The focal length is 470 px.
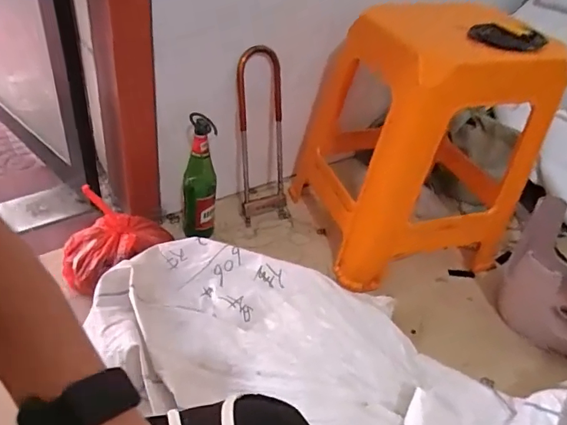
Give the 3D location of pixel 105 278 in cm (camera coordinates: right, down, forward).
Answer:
(-29.4, 10.9, 73.6)

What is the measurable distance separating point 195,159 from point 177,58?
0.26 m

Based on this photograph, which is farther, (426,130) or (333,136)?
(333,136)

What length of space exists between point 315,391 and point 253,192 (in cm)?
57.8

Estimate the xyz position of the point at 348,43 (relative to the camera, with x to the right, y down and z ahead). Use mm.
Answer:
(123, -336, 994)

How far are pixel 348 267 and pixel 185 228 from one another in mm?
369

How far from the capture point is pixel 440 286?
1.03 metres

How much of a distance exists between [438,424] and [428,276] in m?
0.35

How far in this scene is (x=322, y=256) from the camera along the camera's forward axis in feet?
3.44

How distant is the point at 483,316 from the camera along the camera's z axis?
1.03 metres

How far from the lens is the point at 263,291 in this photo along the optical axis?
81.5cm

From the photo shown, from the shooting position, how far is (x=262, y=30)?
101.0 centimetres

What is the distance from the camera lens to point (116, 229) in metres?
0.86

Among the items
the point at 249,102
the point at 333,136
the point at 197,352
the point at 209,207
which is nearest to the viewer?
the point at 197,352

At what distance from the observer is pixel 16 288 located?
20.5 centimetres

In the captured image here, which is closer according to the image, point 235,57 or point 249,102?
point 235,57

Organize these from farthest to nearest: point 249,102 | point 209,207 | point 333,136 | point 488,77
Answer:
point 333,136
point 249,102
point 209,207
point 488,77

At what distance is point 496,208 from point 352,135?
1.220 feet

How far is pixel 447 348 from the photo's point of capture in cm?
99.2

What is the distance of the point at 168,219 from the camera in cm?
105.9

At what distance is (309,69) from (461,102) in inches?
19.76

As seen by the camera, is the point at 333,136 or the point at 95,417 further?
the point at 333,136

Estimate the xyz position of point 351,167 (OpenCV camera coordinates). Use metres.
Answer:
(0.186, -0.127, 1.412)
